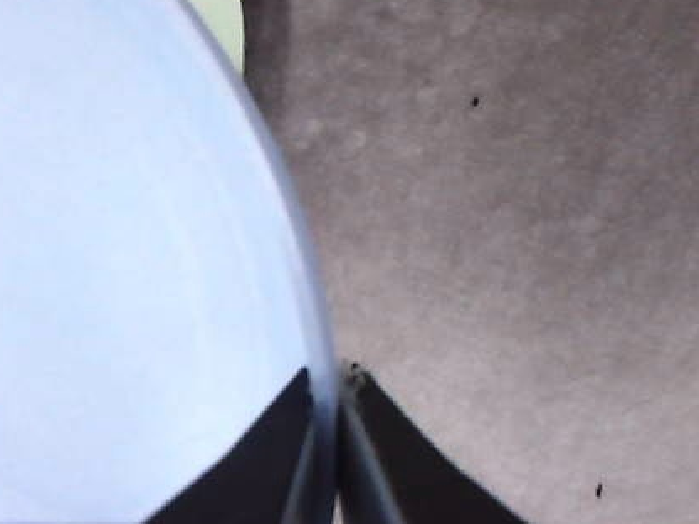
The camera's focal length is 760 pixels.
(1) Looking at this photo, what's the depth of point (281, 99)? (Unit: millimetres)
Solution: Estimated at 356 mm.
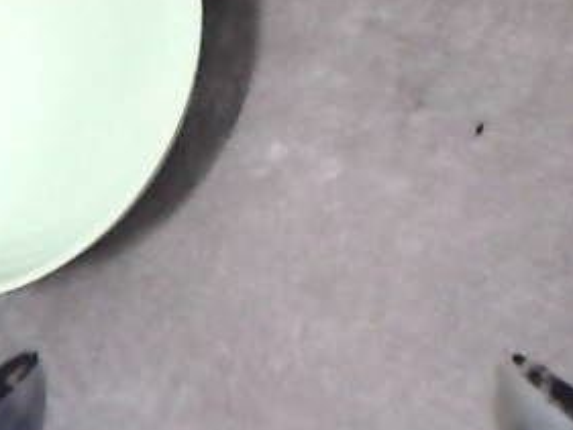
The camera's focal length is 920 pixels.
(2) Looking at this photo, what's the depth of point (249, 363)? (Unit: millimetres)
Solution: Estimated at 330 mm.
